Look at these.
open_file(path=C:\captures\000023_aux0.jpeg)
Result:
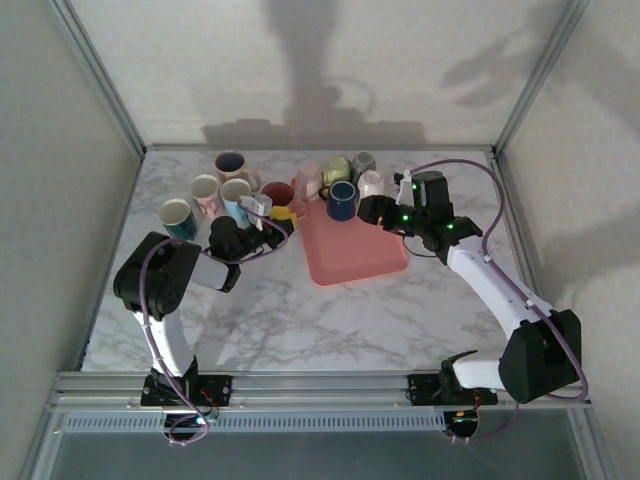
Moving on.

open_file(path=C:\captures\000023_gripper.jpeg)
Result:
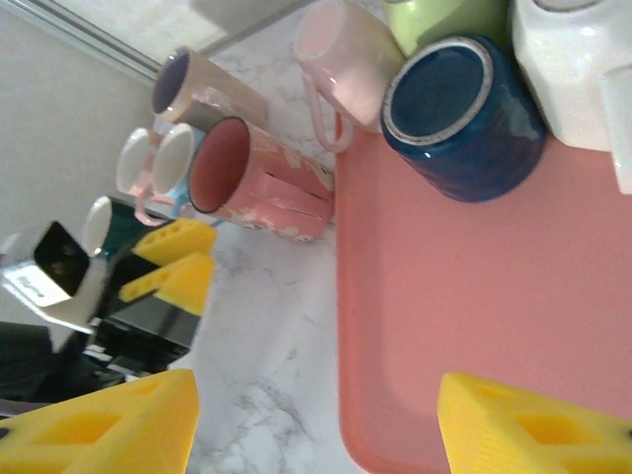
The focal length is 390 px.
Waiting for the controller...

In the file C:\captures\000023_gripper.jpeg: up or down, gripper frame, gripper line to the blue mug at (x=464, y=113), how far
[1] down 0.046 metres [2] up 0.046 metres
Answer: 2
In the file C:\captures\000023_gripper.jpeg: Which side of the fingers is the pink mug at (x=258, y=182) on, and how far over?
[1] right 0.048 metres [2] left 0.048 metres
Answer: 2
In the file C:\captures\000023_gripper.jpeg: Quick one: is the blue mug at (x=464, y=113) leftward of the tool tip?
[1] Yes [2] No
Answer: 2
